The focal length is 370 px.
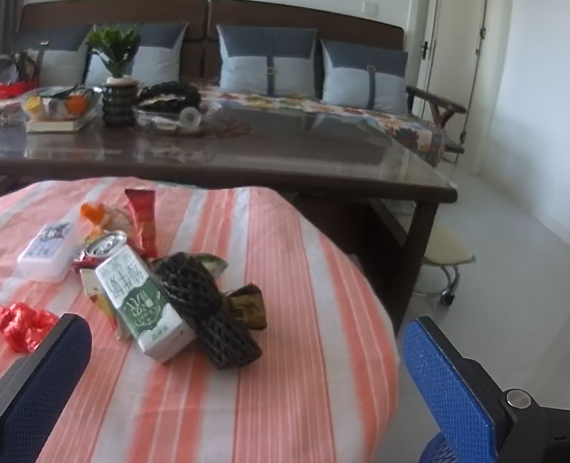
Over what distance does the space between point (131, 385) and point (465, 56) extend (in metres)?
3.399

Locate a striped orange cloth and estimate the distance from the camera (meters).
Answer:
(187, 445), 0.255 meters

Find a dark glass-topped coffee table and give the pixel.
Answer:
[308,163]

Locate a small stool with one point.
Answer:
(443, 259)

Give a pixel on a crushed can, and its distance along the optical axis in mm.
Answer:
[104, 245], 396 mm

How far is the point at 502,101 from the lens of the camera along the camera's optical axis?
245.5 cm

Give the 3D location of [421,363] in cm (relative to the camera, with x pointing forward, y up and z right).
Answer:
(10.3, -4.0, 4.2)

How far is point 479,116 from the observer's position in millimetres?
2712

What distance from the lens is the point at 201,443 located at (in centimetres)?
25.9

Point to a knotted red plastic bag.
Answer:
(15,323)

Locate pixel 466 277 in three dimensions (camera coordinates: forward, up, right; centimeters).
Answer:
(142.6, -19.6, 76.4)

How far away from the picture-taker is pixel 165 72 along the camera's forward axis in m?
1.862

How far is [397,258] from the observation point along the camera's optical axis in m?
0.979

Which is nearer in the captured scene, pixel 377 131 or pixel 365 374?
pixel 365 374

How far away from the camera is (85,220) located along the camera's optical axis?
0.521m

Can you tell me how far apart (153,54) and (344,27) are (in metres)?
1.193

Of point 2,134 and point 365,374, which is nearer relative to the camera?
point 365,374

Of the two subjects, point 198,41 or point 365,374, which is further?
point 198,41

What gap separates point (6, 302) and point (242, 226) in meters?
0.361

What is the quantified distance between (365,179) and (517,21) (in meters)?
2.604

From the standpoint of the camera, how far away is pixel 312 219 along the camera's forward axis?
1153 millimetres

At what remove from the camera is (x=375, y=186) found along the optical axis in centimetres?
79.1

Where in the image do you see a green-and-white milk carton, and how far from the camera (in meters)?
(140, 302), 0.322 meters
